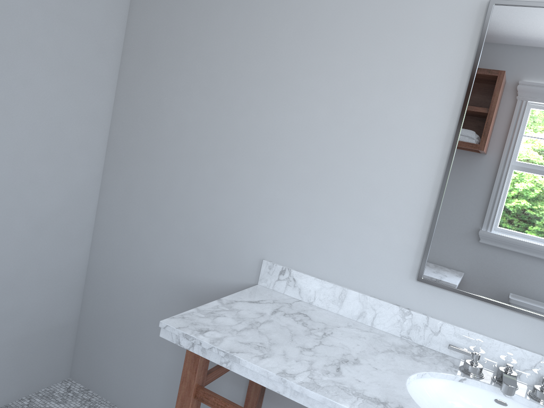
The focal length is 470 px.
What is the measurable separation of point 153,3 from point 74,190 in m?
0.97

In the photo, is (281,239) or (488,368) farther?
(281,239)

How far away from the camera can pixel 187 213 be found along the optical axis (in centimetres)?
216

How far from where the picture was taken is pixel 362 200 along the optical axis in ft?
5.86

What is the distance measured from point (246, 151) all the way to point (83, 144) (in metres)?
0.83

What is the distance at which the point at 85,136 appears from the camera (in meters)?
2.25

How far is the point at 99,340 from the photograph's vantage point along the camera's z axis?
8.00 feet

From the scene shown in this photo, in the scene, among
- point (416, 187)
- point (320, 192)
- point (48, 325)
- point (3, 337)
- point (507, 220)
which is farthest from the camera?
point (48, 325)

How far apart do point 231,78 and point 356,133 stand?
0.62 metres

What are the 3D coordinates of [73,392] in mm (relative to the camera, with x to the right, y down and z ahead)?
(-1023, 974, 2430)

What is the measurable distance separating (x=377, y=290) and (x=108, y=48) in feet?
5.42

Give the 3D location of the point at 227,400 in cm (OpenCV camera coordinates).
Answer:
(-13, 58, 140)

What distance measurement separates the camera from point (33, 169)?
205 centimetres

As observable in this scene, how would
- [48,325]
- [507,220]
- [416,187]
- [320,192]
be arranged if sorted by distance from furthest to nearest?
[48,325], [320,192], [416,187], [507,220]

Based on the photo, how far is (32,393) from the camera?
2.35 m

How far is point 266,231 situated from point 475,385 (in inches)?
37.2

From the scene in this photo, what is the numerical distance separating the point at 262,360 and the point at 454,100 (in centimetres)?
108

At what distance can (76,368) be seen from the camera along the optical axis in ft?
8.28

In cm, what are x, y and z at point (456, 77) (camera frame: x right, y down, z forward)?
(64, -44, 163)

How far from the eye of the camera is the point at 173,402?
7.31 feet

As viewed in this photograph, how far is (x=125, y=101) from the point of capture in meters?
2.32
